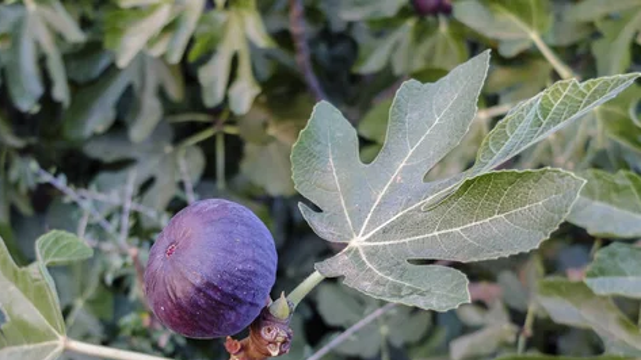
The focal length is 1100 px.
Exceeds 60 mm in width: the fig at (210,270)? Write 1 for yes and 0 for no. 0
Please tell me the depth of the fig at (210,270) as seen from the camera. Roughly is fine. 335 mm
